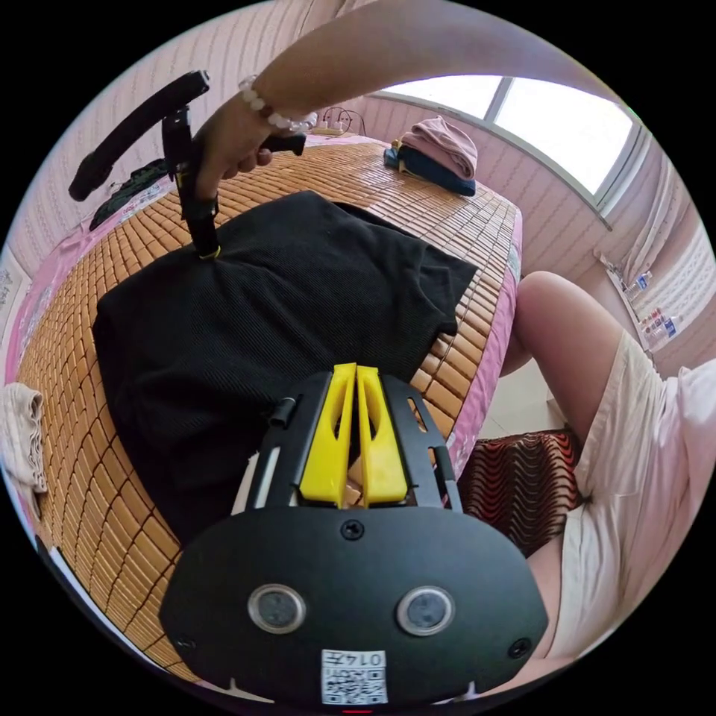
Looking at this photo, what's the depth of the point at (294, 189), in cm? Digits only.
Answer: 35.8
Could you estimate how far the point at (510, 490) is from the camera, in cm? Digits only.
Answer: 25.9
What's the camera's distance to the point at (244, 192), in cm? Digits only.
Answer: 33.0
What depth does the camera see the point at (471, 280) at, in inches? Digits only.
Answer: 11.8
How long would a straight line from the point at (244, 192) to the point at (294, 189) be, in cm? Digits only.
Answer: 11.5
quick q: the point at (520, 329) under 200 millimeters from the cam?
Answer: Nope
